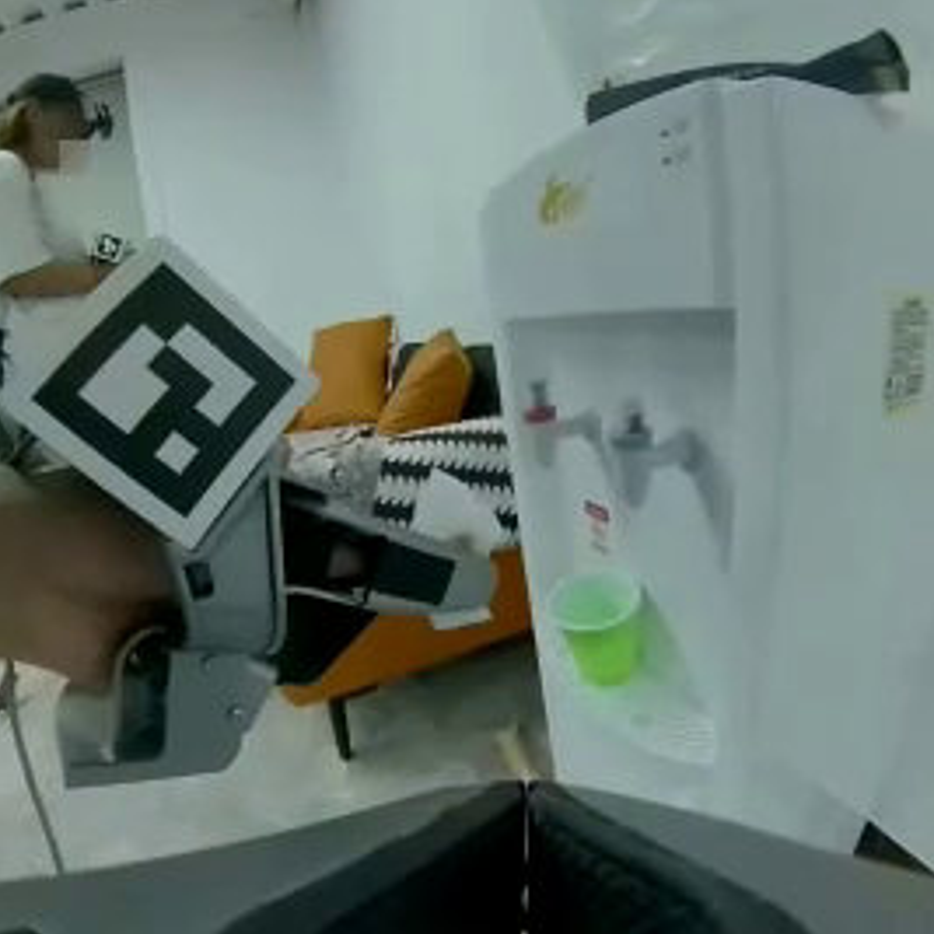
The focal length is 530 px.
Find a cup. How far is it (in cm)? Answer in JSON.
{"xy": [603, 634], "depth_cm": 37.7}
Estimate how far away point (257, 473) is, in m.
0.144
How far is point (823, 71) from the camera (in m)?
0.178
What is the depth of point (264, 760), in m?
0.964
